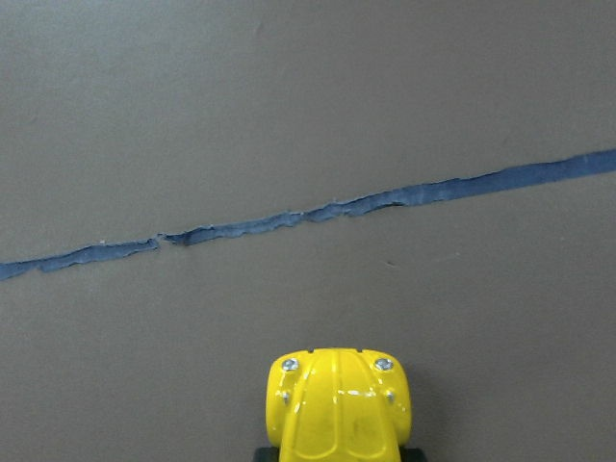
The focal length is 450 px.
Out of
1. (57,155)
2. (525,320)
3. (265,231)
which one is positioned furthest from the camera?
(57,155)

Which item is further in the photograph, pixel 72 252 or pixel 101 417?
pixel 72 252

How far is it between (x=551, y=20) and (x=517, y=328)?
147 millimetres

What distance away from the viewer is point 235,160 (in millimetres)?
211

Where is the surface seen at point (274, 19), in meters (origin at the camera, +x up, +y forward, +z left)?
(0.111, 0.232, 0.017)

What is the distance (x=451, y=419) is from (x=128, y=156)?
0.605 feet

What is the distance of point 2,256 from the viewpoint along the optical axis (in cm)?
21.1

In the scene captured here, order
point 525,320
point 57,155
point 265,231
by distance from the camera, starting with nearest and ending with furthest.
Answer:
point 525,320 < point 265,231 < point 57,155

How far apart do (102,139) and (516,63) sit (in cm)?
20.2

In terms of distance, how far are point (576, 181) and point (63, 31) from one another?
0.272 metres

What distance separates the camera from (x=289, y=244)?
0.638 feet

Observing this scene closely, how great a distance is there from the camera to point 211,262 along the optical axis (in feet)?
0.645

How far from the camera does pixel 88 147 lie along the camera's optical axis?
223 mm

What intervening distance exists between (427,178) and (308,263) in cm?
6.4

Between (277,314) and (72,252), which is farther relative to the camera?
(72,252)

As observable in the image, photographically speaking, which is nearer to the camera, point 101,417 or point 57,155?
point 101,417

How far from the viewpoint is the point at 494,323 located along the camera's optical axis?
0.572ft

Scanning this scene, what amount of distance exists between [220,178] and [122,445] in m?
0.119

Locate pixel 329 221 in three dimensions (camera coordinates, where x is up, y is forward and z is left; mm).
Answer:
(5, 195, -9)

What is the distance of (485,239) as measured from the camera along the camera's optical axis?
0.185 metres

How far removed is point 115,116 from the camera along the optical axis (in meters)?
0.227

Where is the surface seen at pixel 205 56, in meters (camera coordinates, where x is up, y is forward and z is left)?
(0.092, 0.231, 0.053)

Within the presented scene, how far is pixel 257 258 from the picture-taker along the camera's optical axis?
194 millimetres
